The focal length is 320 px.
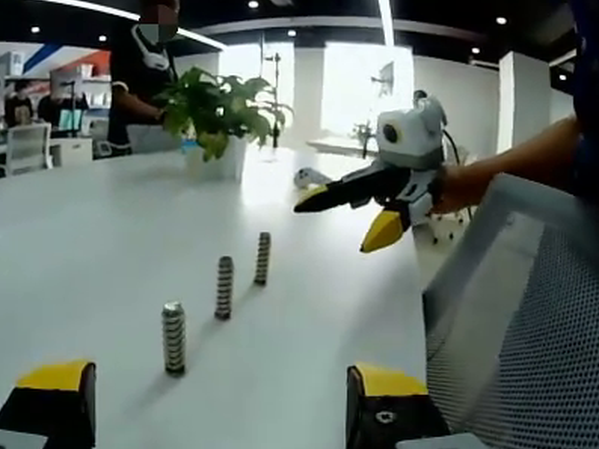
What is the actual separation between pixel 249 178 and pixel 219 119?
0.227 metres

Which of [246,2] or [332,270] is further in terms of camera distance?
[246,2]

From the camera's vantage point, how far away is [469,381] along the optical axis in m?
0.213

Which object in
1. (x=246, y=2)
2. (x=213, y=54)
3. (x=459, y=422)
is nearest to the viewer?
(x=459, y=422)

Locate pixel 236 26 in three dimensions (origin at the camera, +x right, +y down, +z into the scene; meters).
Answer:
(-0.882, -3.252, 4.448)

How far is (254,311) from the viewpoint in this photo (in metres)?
0.293

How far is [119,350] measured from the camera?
0.205 metres

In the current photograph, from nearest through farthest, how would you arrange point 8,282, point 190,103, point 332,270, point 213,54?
point 8,282
point 332,270
point 190,103
point 213,54

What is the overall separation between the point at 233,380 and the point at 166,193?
0.590 meters

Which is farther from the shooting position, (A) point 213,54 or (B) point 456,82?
(A) point 213,54

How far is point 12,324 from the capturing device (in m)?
0.186

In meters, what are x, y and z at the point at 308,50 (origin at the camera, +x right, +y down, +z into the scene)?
(0.269, -2.851, 4.746)

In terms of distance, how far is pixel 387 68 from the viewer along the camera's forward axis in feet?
14.042

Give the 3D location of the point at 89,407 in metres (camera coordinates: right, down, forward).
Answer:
(-0.061, 0.059, 0.071)

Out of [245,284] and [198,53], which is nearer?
[245,284]

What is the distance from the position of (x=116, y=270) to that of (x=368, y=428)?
0.338 metres

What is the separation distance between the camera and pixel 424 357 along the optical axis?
25.1cm

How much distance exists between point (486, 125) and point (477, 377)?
5.133m

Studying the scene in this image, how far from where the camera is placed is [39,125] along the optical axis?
6.716 ft

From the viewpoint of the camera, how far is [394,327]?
11.53 inches

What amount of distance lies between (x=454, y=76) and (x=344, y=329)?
5.227 meters

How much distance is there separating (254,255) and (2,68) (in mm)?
4954

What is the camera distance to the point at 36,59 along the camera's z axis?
9.961 feet
